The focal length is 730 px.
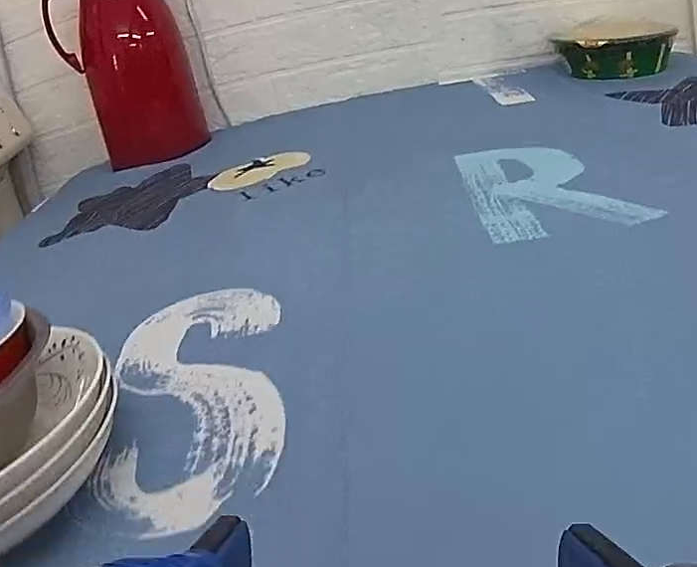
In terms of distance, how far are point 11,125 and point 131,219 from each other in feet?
1.288

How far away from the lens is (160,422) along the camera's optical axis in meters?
0.351

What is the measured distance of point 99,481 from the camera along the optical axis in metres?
0.317

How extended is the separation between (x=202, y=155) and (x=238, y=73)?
16.8cm

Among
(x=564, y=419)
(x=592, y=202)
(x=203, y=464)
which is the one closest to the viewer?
(x=564, y=419)

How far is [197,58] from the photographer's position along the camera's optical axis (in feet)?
3.165

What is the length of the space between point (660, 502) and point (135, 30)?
82.2 centimetres

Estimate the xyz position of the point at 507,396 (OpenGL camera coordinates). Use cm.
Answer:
(6.7, -4.8, -30.7)

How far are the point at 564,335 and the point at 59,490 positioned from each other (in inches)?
9.28

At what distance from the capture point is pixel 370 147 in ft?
2.346

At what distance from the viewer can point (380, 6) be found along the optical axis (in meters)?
0.929

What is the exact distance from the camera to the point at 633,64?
2.604 ft

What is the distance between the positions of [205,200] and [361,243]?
0.243 m

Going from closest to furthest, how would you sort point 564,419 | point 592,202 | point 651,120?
point 564,419, point 592,202, point 651,120

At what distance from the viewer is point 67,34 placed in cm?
91.5

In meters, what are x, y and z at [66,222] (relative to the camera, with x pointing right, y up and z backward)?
(-0.303, 0.069, -0.756)

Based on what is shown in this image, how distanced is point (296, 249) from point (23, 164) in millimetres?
697

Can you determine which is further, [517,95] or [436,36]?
[436,36]

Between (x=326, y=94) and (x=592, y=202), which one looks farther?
(x=326, y=94)

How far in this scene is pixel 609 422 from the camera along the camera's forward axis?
0.275m

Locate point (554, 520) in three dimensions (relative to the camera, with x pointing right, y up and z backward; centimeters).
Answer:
(7.0, -8.0, -23.6)

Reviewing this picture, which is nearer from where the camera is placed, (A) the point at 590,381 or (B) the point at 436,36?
(A) the point at 590,381

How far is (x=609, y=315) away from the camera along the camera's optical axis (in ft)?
1.129
